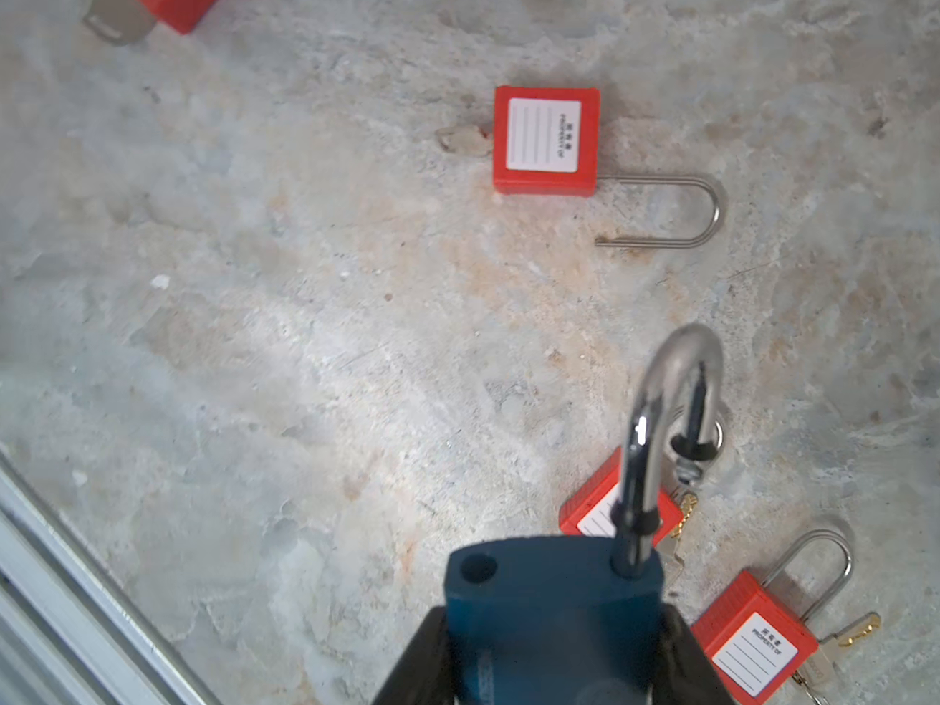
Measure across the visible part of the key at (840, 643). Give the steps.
True size ≈ 4.7 cm
Opposite edges: (804, 686), (868, 613)
Size in the image = √((868 - 804)² + (686 - 613)²) = 97 px
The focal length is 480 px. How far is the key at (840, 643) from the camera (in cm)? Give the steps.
Distance from the camera = focal length · true size / size in the image = 480 · 4.7 / 97 = 23.3 cm
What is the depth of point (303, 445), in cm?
25.0
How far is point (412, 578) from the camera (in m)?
0.254
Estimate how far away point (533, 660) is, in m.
0.078
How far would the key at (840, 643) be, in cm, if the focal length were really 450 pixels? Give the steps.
Distance from the camera = focal length · true size / size in the image = 450 · 4.7 / 97 = 21.8 cm
